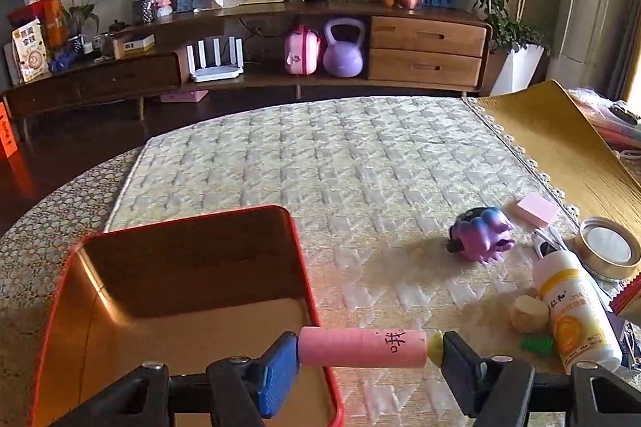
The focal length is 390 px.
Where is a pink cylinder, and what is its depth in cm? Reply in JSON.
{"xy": [346, 347], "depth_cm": 14.8}
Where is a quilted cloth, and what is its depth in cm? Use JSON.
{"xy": [375, 178], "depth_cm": 43.9}
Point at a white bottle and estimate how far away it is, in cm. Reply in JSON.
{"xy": [580, 326], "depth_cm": 24.7}
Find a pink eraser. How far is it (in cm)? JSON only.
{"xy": [534, 209], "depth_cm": 39.8}
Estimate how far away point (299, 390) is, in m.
0.247
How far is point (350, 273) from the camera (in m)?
0.330
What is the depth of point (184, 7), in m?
1.467
